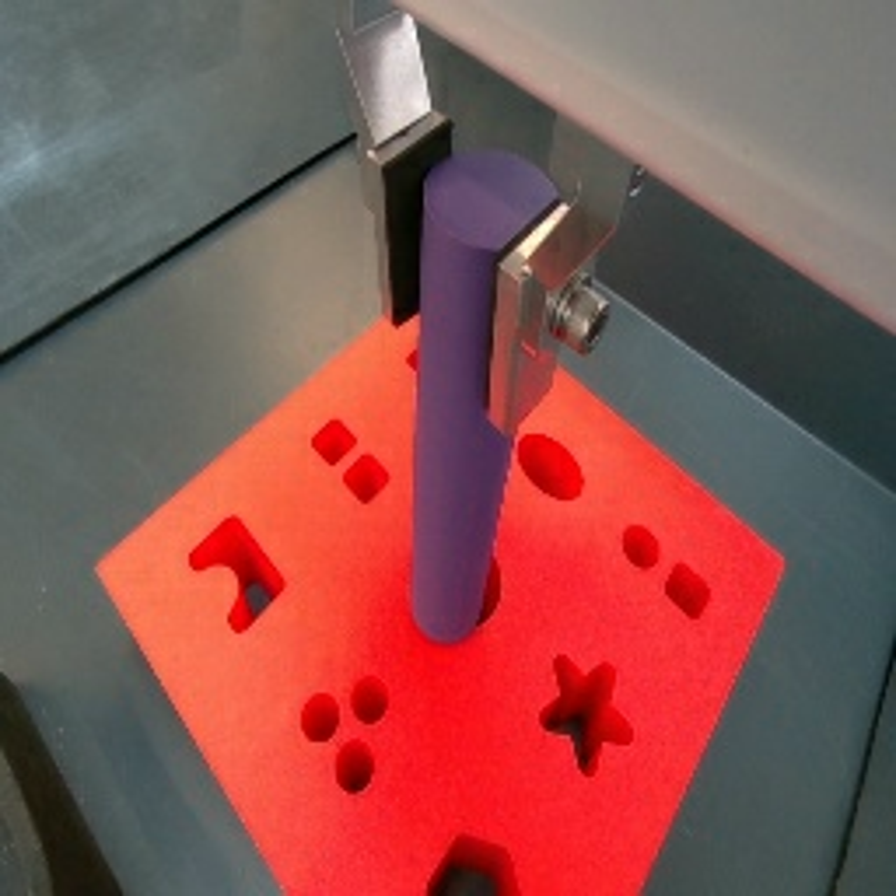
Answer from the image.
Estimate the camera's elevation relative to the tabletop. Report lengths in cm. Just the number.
27.2
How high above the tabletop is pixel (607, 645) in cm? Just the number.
4.9
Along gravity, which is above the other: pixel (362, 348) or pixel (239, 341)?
pixel (362, 348)
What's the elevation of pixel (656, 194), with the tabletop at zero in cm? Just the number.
6.0
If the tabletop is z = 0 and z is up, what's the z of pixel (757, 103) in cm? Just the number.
24.5
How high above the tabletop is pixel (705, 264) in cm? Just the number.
4.2
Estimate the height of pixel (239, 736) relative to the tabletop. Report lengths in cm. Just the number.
5.0
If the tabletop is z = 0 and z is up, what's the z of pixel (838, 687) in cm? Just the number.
0.0
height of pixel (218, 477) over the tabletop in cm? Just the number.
4.9
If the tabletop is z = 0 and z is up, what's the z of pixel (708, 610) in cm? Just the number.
4.9
